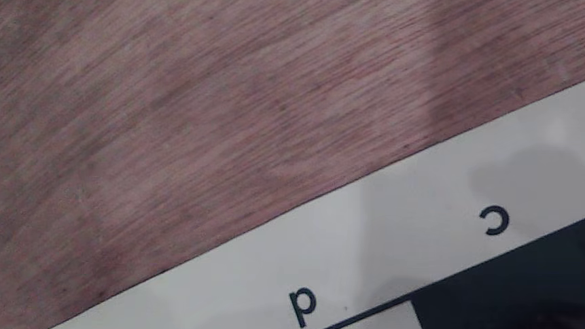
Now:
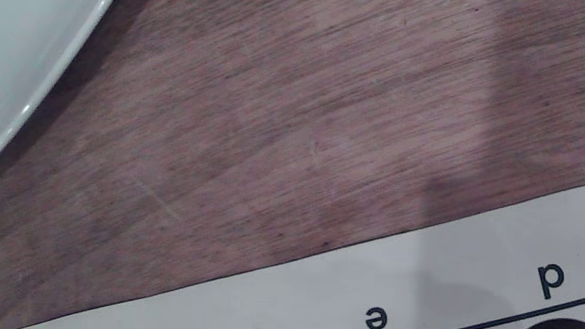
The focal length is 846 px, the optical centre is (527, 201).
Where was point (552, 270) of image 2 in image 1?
[303, 295]
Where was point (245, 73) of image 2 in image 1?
[23, 129]
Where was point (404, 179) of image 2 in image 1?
[157, 216]
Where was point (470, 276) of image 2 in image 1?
[226, 312]
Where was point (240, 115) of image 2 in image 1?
[22, 173]
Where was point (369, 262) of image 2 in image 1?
[137, 308]
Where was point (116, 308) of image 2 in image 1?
out of view
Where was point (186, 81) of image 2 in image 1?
out of view
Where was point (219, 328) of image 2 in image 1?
out of view
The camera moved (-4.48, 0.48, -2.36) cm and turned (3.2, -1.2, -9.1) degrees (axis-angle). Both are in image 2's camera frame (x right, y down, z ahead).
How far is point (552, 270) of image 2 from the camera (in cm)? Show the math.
In image 1: (303, 295)
Lens distortion: too large to triangulate
Depth by eye ~ 16.9 cm
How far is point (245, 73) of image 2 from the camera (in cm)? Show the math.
In image 1: (23, 129)
Lens distortion: too large to triangulate
Depth by eye ~ 19.2 cm
